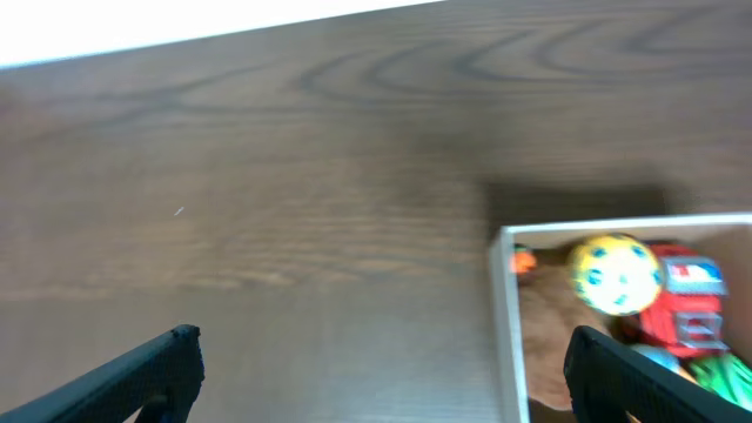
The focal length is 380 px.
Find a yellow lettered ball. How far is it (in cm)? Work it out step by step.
Pixel: (617, 276)
Endpoints: (611, 234), (622, 314)
Apparent size = sqrt((622 - 611)^2 + (314 - 234)^2) = 81 px
Actual size ≈ 6.2 cm
Depth = focal length * actual size / apparent size = 380 * 6.2 / 81 = 29.1 cm
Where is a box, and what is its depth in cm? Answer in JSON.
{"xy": [717, 233], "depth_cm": 30.6}
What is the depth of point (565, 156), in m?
0.410
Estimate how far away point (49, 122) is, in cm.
52.4
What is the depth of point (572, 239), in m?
0.319
